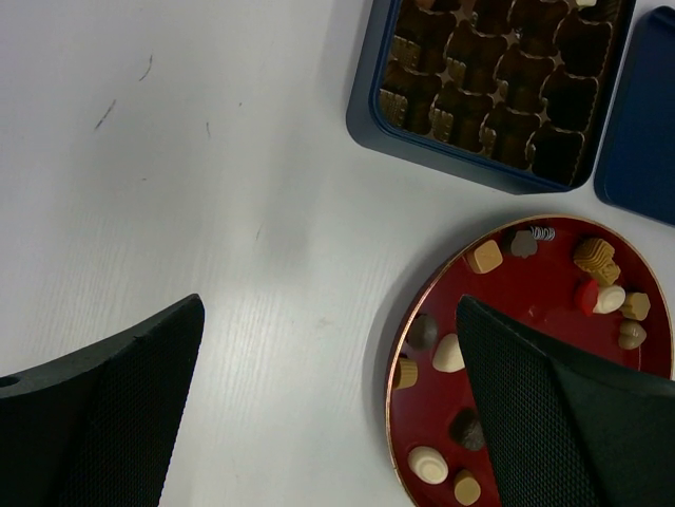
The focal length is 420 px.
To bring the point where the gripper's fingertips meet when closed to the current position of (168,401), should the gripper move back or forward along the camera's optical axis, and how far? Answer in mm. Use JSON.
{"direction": "back", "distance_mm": 32}

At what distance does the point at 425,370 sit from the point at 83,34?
349 mm

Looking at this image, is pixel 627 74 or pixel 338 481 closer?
pixel 338 481

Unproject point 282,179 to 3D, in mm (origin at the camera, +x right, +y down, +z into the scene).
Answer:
(-42, -57, 307)

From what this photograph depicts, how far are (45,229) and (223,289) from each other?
0.120 m

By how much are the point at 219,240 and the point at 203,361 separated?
9.0 cm

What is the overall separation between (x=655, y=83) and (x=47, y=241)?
533mm

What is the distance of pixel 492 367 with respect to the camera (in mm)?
117

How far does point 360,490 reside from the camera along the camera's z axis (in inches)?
13.76

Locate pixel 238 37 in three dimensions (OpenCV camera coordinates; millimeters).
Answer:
(-70, -154, 289)

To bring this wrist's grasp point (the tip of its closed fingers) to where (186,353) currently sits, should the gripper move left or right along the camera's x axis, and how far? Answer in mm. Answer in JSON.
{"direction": "left", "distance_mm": 45}

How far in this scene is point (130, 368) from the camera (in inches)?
3.73

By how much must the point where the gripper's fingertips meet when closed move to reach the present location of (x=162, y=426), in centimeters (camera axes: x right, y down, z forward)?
(-4.5, 2.9, -3.6)

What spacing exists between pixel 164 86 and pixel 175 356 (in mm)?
225

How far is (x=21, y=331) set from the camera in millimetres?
269

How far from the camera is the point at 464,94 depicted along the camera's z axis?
30.2 centimetres

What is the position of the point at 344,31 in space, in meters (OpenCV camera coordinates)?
(0.004, -0.169, 0.309)

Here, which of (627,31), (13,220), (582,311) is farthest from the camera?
(582,311)

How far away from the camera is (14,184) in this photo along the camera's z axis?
261 millimetres

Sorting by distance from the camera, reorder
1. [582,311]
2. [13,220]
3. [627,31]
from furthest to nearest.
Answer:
[582,311] > [627,31] > [13,220]

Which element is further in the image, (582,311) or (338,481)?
(582,311)

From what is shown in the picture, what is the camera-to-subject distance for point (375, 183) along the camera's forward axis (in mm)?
327

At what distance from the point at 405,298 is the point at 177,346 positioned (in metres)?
0.243

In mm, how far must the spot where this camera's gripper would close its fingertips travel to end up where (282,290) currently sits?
170

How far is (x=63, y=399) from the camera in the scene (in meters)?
0.072

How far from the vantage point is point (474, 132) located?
0.316m

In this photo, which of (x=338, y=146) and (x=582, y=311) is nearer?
(x=338, y=146)
